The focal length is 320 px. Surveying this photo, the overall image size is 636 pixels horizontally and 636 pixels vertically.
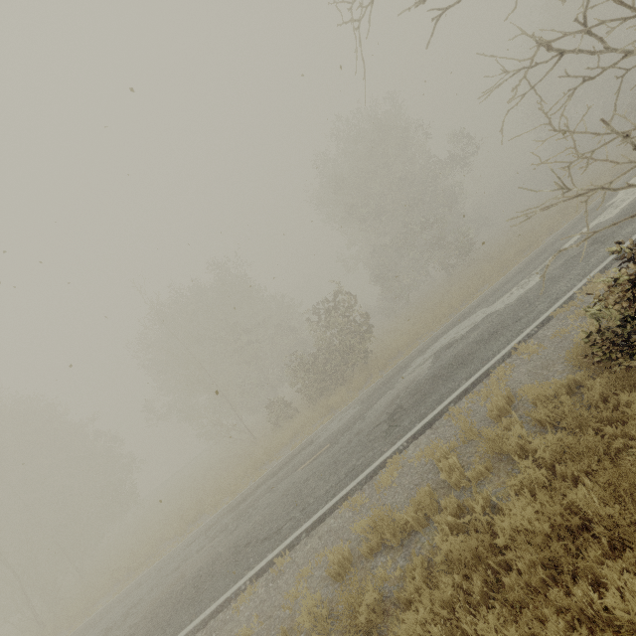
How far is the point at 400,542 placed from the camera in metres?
5.55

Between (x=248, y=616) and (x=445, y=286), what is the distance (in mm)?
25607

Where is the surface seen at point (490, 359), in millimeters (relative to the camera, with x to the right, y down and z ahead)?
(4977, 1190, 9180)

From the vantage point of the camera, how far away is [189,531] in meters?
15.5

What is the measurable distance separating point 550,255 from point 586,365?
10.2 m

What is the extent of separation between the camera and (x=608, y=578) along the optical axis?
124 inches

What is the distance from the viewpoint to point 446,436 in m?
7.50

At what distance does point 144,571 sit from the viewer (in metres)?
14.6

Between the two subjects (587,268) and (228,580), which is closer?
(228,580)

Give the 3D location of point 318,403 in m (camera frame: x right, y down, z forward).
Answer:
(0.03, 5.44, 20.14)

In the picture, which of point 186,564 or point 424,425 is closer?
point 424,425

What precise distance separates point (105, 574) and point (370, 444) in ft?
63.8

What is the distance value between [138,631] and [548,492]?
1122 centimetres

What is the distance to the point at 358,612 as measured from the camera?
454 cm

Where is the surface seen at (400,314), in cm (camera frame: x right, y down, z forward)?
(877, -37, 3359)

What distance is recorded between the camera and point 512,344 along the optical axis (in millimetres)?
9102

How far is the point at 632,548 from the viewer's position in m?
3.47

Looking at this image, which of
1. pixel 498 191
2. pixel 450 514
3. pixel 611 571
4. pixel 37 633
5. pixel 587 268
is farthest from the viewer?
pixel 498 191

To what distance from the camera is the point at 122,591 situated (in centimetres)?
1348

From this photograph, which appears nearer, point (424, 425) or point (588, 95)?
point (424, 425)

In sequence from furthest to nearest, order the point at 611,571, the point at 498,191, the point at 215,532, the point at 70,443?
the point at 498,191 → the point at 70,443 → the point at 215,532 → the point at 611,571

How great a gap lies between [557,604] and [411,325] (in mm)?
19819

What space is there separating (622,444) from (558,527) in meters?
1.72
